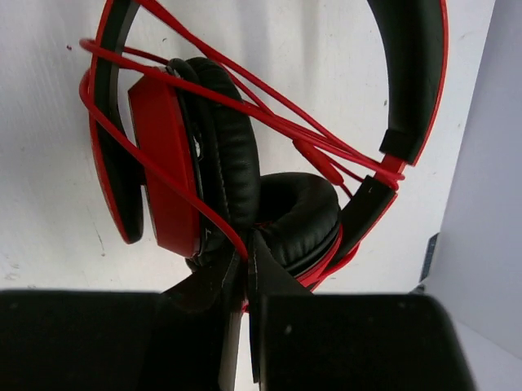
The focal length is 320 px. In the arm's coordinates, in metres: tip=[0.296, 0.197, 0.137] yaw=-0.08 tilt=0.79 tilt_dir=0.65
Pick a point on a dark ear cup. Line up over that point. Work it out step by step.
Dark ear cup: pixel (298, 216)
Going straight down, the gripper lands at: (156, 172)
Error right in the picture ≈ 0.020 m
Error up in the picture ≈ 0.009 m (as if seen from straight overhead; perspective puts the point's pixel below the landing spot)
Picture right, in the arm's axes = (cos(yaw), sin(yaw)) = (cos(-0.08), sin(-0.08)) = (0.997, -0.080)
Picture up, in the arm's axes = (-sin(yaw), cos(yaw)) = (0.080, 0.997)
Move = error right × picture right + error up × picture up = 0.020 × (0.997, -0.080) + 0.009 × (0.080, 0.997) = (0.021, 0.007) m
New position = tip + move = (0.296, 0.197) + (0.021, 0.007) = (0.317, 0.204) m
Length of the move = √(0.021² + 0.007²) = 0.022 m
Lined up to begin with (within 0.02 m)? 0.022 ≥ 0.02, so no
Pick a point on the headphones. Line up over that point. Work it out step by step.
Headphones: pixel (192, 158)
Going straight down, the gripper lands at: (156, 172)
Error right in the picture ≈ -0.021 m (as if seen from straight overhead; perspective puts the point's pixel right of the landing spot)
Error up in the picture ≈ 0.038 m
Picture right, in the arm's axes = (cos(yaw), sin(yaw)) = (cos(-0.08), sin(-0.08)) = (0.997, -0.080)
Picture up, in the arm's axes = (-sin(yaw), cos(yaw)) = (0.080, 0.997)
Move = error right × picture right + error up × picture up = -0.021 × (0.997, -0.080) + 0.038 × (0.080, 0.997) = (-0.018, 0.040) m
New position = tip + move = (0.296, 0.197) + (-0.018, 0.040) = (0.278, 0.237) m
Length of the move = √((-0.018)² + 0.040²) = 0.044 m
Lined up to begin with (within 0.02 m)? 0.044 ≥ 0.02, so no
